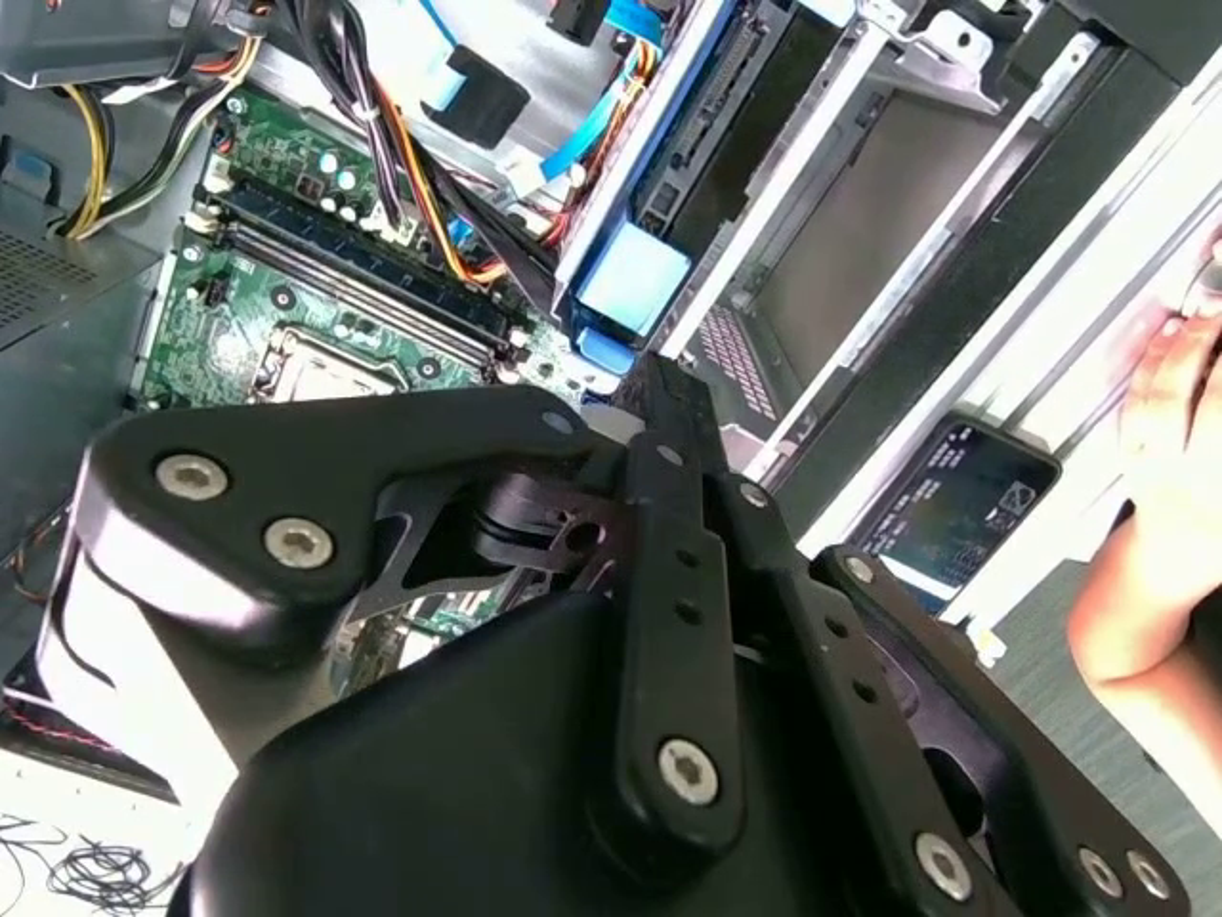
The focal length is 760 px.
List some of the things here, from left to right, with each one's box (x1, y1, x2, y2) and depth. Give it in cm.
open metal computer case: [0, 0, 1222, 657]; 26.8 cm
black cable: [99, 80, 225, 218]; 31.2 cm
green circuit board: [141, 237, 481, 407]; 36.2 cm
green circuit board: [220, 90, 378, 220]; 32.7 cm
black smartphone: [850, 415, 1062, 615]; 42.3 cm

